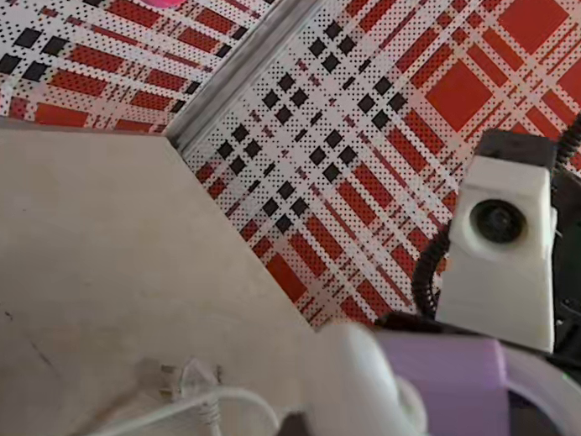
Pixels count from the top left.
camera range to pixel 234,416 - 57.4 cm
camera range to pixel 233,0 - 75.2 cm
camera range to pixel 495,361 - 9.8 cm
